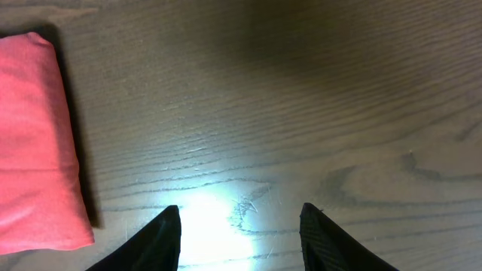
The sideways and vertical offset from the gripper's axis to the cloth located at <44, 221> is 16.4 cm left and 8.0 cm down.
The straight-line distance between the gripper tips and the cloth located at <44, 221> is 20.0 cm.
